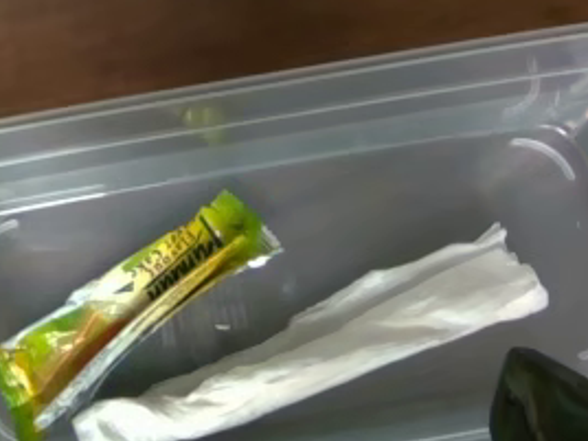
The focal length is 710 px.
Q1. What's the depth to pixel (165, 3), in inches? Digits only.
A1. 14

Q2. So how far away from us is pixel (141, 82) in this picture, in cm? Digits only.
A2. 35

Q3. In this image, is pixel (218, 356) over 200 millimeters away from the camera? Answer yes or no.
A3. yes

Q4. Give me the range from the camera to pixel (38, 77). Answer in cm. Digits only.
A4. 34

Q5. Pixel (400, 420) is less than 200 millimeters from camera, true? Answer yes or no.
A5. no

